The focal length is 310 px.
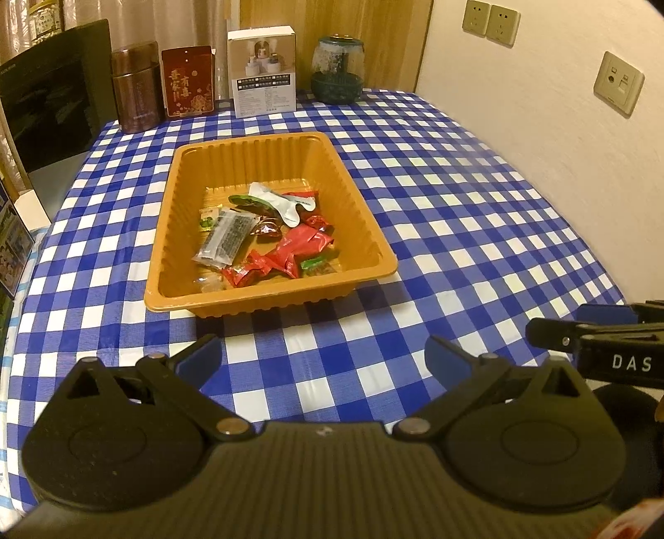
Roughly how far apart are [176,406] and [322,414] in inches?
7.70

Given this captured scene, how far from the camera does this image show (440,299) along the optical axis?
319 millimetres

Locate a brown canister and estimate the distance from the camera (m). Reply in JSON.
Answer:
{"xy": [135, 98], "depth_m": 0.487}

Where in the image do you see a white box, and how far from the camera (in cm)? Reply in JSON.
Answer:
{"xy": [262, 71], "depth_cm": 53.2}

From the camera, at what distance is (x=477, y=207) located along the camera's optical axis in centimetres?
44.3

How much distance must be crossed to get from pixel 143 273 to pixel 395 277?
0.286 metres

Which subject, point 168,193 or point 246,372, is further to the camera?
point 168,193

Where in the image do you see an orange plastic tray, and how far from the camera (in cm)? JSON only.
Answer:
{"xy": [374, 232], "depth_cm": 28.7}

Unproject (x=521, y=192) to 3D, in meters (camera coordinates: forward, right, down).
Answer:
(0.493, 0.376, -0.133)

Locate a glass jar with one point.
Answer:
(336, 69)

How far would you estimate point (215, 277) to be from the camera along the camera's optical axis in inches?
12.39

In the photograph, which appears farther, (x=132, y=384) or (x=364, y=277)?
(x=364, y=277)

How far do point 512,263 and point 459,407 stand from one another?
37.8 cm

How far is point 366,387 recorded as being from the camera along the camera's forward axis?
25.2cm

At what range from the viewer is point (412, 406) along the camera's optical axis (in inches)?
9.51

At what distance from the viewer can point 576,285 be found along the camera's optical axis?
13.63 inches

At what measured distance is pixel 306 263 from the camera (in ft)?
1.055

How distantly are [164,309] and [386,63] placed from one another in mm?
830

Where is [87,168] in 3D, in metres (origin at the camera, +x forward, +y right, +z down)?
(0.439, -0.447, -0.177)

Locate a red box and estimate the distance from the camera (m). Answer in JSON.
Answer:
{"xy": [187, 81], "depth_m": 0.523}

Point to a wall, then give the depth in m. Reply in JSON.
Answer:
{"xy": [560, 104], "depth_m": 0.390}

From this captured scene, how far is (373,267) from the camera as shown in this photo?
261 millimetres

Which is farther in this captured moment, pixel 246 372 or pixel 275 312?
pixel 275 312
